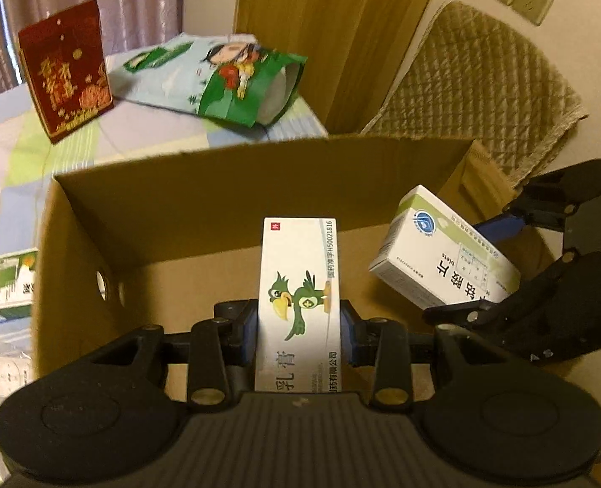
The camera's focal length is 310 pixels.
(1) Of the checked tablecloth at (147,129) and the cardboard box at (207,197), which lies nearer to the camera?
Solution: the cardboard box
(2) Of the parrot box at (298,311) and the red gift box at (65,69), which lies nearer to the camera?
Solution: the parrot box
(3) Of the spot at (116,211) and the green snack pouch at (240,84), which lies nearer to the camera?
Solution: the spot at (116,211)
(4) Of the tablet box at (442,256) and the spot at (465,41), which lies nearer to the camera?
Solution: the tablet box at (442,256)
